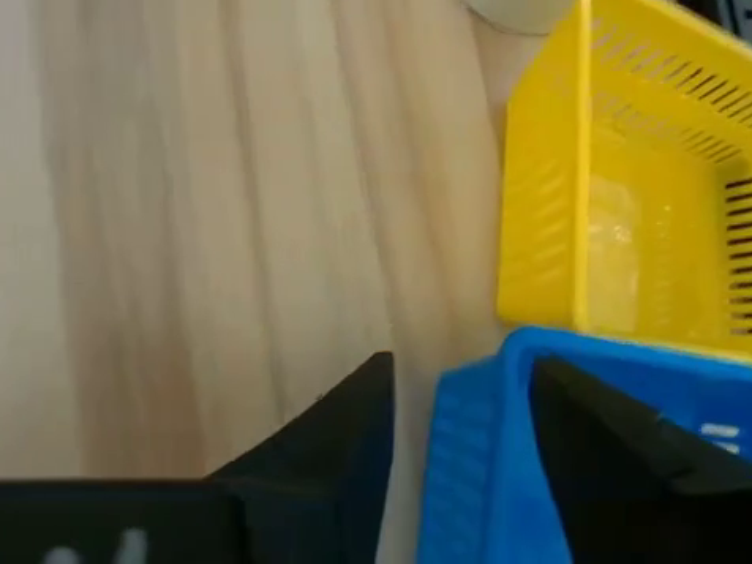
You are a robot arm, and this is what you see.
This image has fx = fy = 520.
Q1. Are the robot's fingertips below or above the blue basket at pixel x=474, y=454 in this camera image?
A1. above

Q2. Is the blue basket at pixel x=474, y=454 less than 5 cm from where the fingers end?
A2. yes

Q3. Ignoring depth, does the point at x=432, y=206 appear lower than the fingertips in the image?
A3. no

